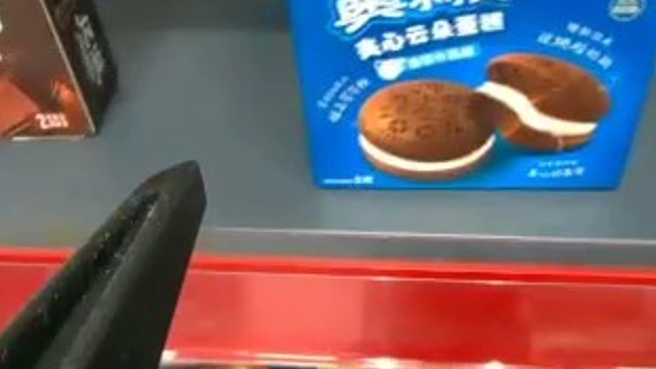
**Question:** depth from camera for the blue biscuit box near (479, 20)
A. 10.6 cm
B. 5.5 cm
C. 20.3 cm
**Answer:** C

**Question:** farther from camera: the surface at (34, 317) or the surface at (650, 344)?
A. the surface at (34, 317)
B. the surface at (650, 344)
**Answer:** B

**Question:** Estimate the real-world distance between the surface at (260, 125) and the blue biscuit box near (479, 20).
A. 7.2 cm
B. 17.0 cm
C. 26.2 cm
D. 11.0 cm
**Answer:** D

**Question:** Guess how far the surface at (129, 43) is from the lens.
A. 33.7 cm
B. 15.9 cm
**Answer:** A

